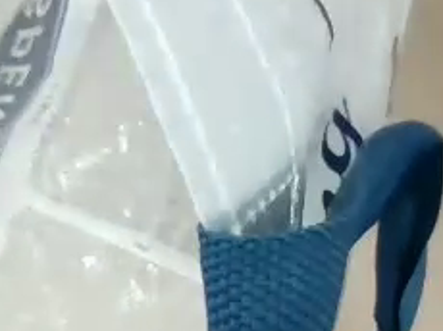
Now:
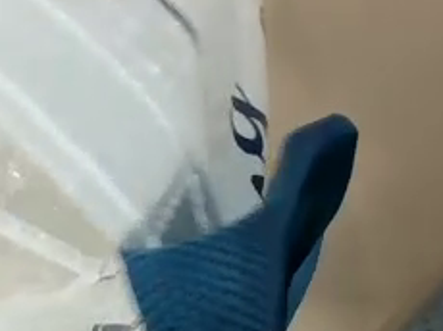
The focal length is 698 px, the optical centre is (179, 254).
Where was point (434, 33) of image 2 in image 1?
out of view
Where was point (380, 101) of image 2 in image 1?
out of view
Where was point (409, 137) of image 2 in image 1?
out of view
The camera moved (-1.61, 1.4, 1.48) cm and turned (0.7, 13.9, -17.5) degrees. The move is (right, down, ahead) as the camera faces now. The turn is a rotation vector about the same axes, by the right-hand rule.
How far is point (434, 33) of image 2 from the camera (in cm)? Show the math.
Same point in image 1: out of view, so can't triangulate
Depth ≈ 33.1 cm
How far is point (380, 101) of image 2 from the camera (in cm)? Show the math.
Same point in image 1: out of view, so can't triangulate
Depth ≈ 35.1 cm
